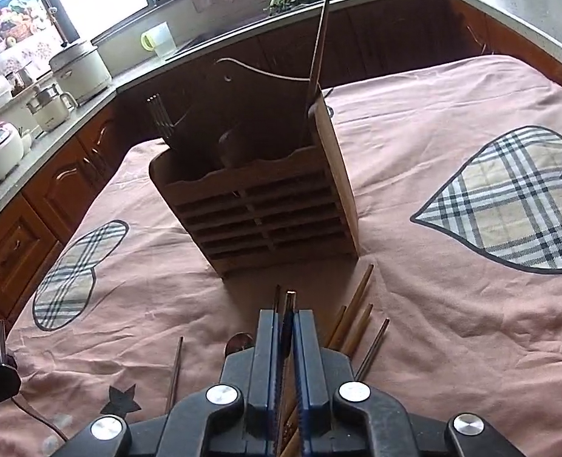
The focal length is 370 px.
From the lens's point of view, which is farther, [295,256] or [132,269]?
[132,269]

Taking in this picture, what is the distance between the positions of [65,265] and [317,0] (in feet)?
4.347

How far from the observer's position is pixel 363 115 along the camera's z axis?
0.513m

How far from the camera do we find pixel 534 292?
223 millimetres

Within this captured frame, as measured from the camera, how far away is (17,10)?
157.8 cm

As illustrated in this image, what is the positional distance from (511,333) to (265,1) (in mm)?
1850

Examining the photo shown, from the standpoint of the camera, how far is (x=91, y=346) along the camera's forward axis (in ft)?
1.155

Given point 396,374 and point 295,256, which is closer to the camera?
point 396,374

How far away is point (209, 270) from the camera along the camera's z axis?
0.383m

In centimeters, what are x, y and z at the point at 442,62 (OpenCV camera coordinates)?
(59.9, -61.5, 119.9)

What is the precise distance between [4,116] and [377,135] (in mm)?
1815

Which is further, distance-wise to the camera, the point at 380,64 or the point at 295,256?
the point at 380,64

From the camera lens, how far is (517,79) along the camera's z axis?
0.433 m

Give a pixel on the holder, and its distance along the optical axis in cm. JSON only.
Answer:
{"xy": [267, 203], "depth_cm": 30.0}

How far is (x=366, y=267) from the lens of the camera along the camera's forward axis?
0.313 metres

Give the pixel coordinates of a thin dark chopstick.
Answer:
[287,324]

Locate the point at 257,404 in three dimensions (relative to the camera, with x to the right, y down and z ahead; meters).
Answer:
(-0.005, 0.039, 0.076)

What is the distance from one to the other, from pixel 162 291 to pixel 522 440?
1.150ft

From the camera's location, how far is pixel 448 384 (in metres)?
0.206
